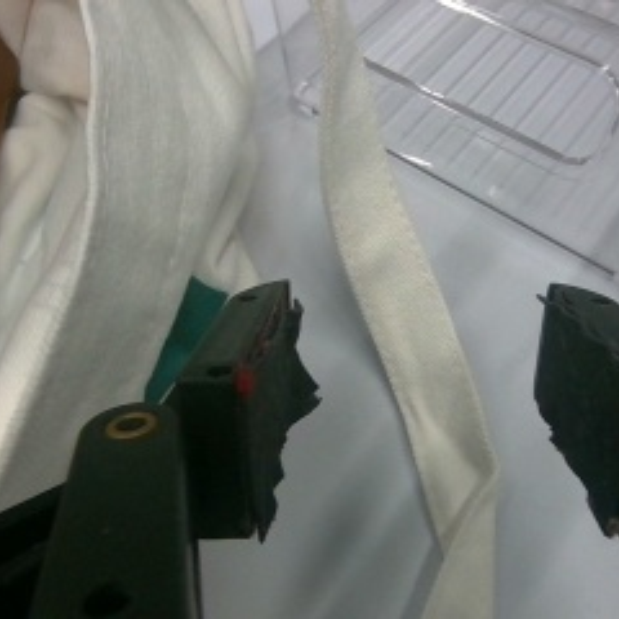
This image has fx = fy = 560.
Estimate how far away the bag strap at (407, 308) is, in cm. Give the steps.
Real span ≈ 2.4 cm
Edge pixels: (362, 319), (445, 299)
Apparent span = √((445 - 362)² + (319 - 299)²) = 85 px
Distance = focal length · real span / apparent span = 560 · 2.4 / 85 = 15.8 cm
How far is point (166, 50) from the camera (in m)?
0.11
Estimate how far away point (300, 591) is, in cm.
14.2
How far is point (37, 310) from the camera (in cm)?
13.4
